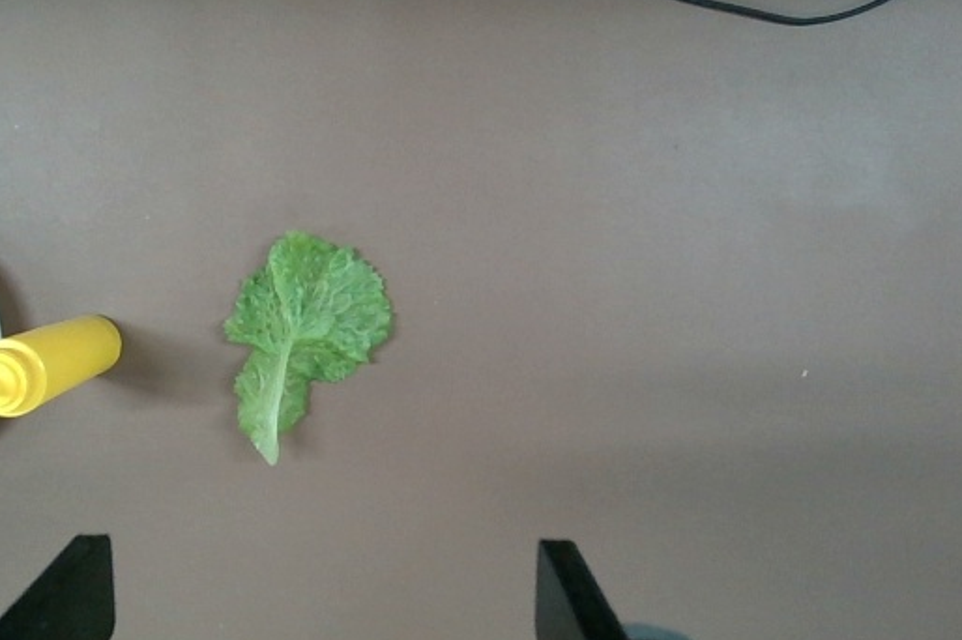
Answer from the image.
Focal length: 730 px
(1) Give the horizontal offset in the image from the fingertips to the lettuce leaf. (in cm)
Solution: left by 3.5 centimetres
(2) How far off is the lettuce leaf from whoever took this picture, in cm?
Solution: 55.4 centimetres
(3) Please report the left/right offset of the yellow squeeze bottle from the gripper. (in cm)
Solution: left by 19.8 centimetres
